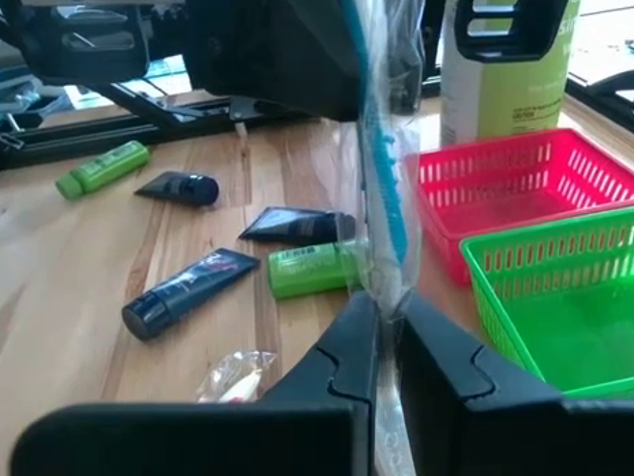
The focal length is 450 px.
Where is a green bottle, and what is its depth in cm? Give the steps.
Location: (124, 157)
Edge pixels: (60, 192), (146, 148)
Size in the image = √((146 - 60)² + (192 - 148)²) = 97 px
Actual size ≈ 9.9 cm
Depth = focal length × actual size / size in the image = 450 × 9.9 / 97 = 45.9 cm
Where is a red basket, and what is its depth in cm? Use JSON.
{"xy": [524, 180], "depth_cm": 38.3}
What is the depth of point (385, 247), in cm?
8.2
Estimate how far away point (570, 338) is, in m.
0.267
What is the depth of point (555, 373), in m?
0.250
